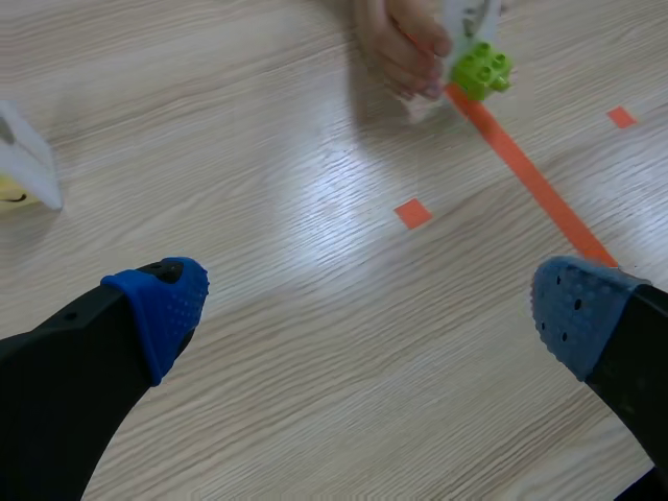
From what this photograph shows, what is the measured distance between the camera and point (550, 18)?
0.39 m

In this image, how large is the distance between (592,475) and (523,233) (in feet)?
0.52

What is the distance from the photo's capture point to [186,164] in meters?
0.31

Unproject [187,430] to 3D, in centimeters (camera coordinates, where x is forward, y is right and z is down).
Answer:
(23.8, -8.8, 10.1)

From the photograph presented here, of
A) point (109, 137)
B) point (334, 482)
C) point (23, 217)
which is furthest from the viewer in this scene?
point (109, 137)

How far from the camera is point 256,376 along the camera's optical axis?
252 millimetres

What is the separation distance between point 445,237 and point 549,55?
0.22m

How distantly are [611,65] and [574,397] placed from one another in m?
0.30

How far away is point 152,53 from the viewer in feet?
1.15

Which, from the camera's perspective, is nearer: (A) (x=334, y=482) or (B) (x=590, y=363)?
(B) (x=590, y=363)

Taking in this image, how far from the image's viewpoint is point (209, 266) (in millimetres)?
278

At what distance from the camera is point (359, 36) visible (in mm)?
368

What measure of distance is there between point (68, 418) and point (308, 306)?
0.20 meters

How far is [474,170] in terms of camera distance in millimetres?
318

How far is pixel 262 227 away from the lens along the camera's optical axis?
11.44 inches

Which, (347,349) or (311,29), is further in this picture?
(311,29)

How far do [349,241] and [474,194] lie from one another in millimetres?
104

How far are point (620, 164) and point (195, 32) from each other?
0.38 metres

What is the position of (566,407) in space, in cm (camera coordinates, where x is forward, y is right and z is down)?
(25.3, 14.2, 9.3)

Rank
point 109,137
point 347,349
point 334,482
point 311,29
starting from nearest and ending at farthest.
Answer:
point 334,482, point 347,349, point 109,137, point 311,29

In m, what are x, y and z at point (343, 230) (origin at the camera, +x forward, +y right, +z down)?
(0.293, 0.004, -0.020)

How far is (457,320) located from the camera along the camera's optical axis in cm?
27.1

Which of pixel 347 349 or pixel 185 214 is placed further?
pixel 185 214
